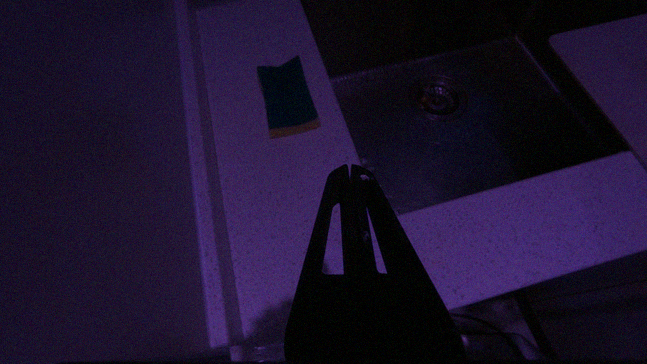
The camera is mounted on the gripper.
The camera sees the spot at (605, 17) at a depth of 22in.
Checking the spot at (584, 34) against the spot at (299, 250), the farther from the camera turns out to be the spot at (584, 34).
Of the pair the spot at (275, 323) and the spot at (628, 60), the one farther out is the spot at (628, 60).
